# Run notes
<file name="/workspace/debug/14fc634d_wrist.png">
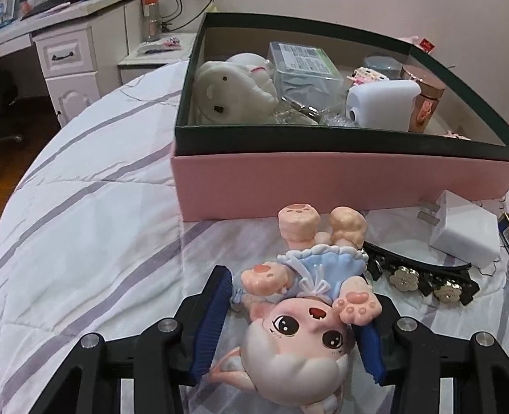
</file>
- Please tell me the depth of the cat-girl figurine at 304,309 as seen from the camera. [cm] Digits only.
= 8.6
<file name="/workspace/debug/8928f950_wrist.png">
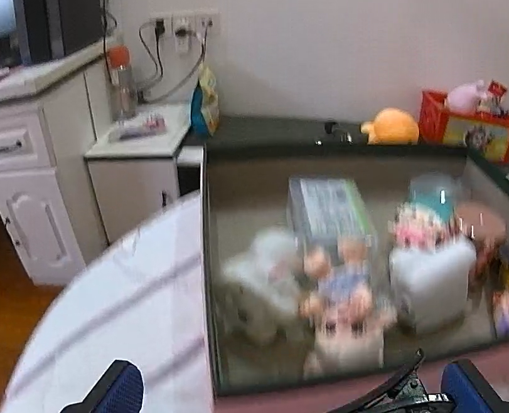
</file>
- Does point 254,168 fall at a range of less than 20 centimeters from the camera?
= No
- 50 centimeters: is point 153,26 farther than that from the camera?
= Yes
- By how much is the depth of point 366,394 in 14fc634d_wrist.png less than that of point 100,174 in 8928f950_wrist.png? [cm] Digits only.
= 105.9
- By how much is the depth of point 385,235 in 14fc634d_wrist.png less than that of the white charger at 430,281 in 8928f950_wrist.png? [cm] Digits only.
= 6.5
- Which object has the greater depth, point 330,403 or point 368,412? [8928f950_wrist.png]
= point 330,403
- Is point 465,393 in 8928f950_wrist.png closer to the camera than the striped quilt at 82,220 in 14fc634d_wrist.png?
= Yes
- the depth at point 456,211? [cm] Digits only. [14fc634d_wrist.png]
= 14.2
